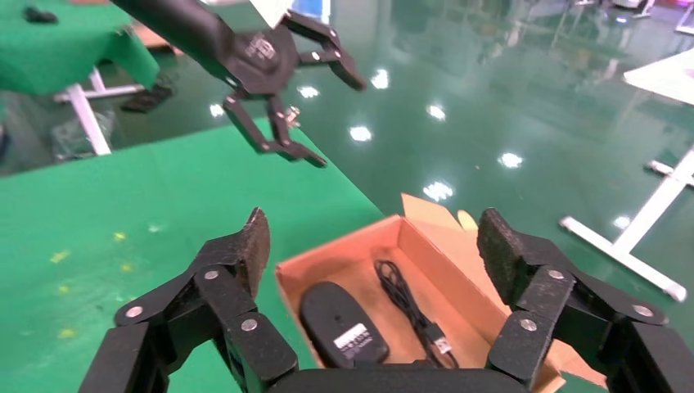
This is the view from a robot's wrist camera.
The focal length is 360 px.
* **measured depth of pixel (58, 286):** 40.9 centimeters
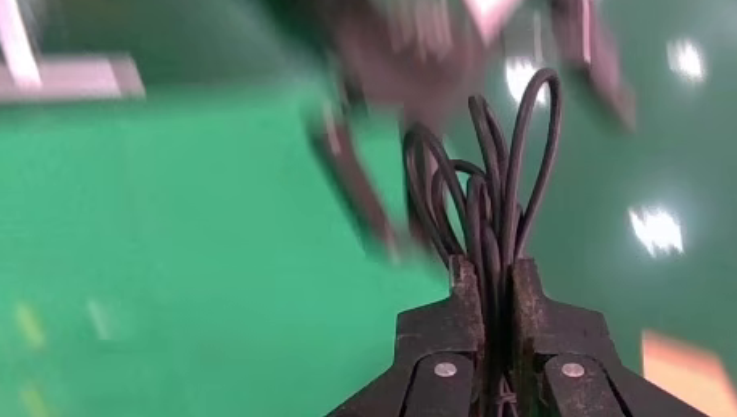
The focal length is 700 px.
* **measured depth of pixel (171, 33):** 219.1 centimeters
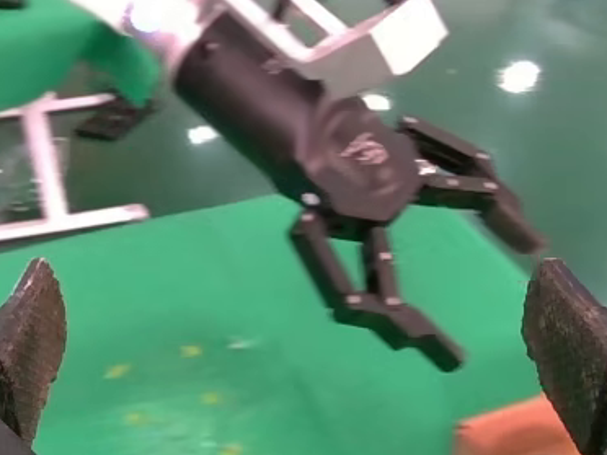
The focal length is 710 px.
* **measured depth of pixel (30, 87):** 169.9 centimeters
